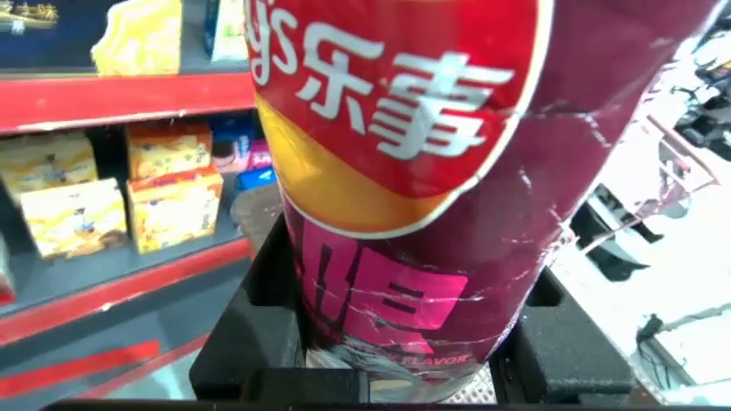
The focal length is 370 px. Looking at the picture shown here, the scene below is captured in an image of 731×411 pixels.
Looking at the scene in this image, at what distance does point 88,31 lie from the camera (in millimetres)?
323

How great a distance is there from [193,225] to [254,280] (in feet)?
2.03

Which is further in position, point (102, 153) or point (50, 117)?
point (102, 153)

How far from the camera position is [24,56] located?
0.31 meters

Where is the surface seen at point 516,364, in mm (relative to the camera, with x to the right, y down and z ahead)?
(33, 35, 81)

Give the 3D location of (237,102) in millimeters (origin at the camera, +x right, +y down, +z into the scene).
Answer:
(-149, -118, 450)

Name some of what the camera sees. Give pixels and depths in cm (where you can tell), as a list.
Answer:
- shelf (114,103): 37.1 cm
- chip can (423,171)

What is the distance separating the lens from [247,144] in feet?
2.47

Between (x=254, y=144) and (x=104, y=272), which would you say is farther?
(x=254, y=144)

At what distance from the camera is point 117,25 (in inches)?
13.04

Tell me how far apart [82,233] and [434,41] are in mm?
678

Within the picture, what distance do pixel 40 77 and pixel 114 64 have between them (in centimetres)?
5.7

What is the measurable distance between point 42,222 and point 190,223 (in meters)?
0.19

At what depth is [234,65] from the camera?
441 mm

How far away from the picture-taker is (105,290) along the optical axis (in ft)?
2.02

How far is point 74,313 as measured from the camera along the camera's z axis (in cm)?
58.8

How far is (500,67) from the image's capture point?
0.04 m

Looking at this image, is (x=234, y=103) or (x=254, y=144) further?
(x=254, y=144)
